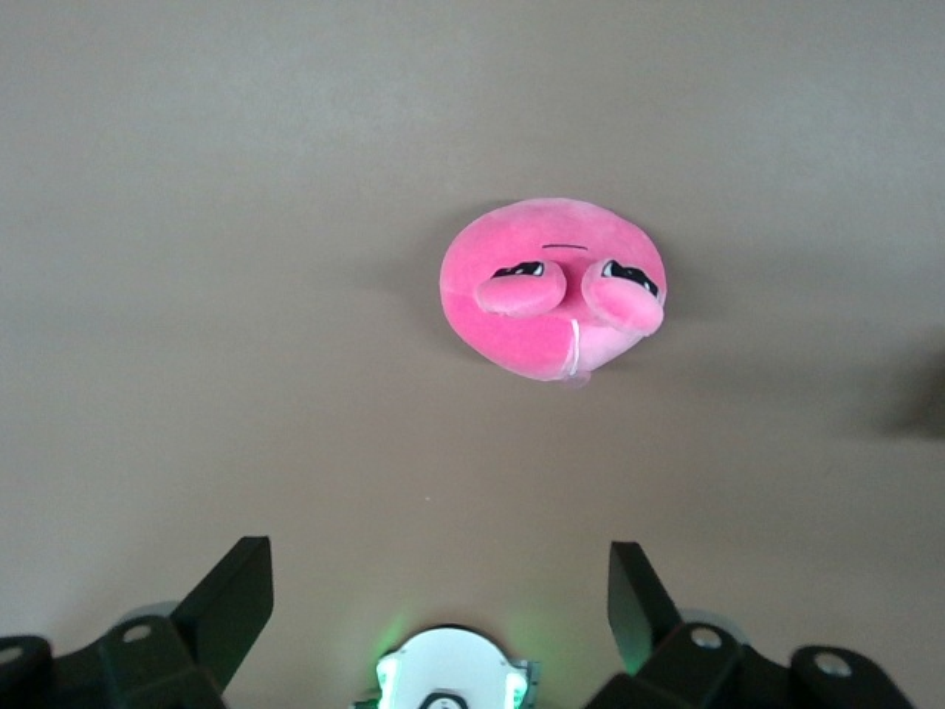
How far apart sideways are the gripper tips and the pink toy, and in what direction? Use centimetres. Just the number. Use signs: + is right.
5.9
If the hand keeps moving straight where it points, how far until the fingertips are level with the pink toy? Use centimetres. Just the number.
21.6
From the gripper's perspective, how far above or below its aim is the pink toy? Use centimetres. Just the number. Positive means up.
9.3
